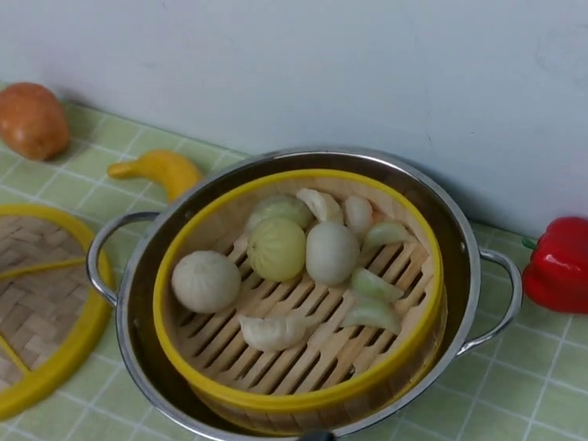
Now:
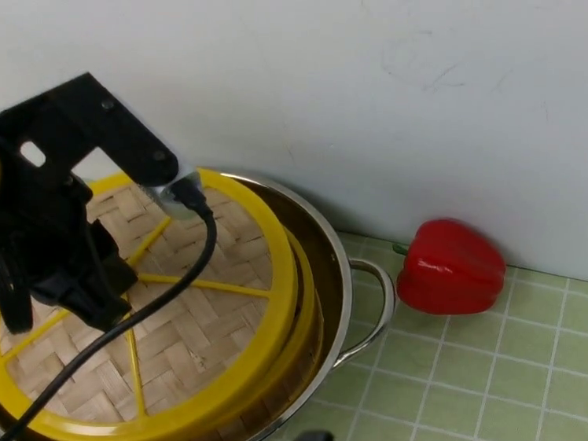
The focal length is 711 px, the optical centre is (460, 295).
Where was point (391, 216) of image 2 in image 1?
[522, 208]
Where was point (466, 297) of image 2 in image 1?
out of view
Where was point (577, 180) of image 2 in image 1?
out of view
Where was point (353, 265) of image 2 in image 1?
[483, 255]
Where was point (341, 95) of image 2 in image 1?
[489, 85]
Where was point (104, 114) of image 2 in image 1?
moved
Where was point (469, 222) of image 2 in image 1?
out of view
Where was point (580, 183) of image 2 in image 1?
out of view
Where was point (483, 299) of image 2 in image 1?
out of view
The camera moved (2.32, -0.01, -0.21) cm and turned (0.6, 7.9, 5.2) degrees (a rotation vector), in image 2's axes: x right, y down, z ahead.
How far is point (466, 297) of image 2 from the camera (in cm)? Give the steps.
Same point in image 1: out of view, so can't triangulate
Depth by eye ≈ 60.0 cm
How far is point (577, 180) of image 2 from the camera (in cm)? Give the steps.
Same point in image 1: out of view, so can't triangulate
Depth by eye ≈ 55.0 cm
